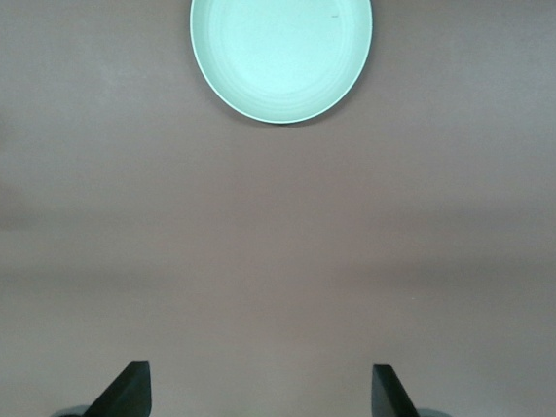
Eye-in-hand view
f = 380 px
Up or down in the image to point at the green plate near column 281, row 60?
Up
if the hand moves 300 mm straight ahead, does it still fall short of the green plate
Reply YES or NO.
YES
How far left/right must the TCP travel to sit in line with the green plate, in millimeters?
Right 4 mm
